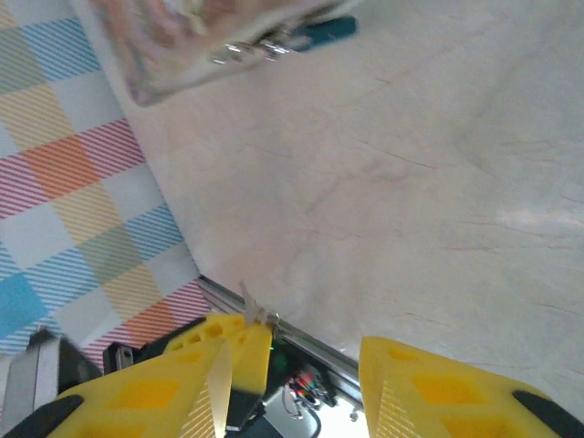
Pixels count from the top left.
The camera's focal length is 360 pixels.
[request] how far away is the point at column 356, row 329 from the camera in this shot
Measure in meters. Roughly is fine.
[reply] Roughly 0.33 meters.
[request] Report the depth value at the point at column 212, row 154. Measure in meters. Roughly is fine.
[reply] Roughly 0.40 meters.
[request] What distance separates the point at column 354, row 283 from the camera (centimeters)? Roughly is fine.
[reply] Roughly 30 centimeters.
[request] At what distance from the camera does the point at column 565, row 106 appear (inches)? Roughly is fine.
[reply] Roughly 5 inches.
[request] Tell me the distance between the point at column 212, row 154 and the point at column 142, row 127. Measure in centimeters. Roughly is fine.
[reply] Roughly 22 centimeters.
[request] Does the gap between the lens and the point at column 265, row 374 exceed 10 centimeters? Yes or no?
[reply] Yes.
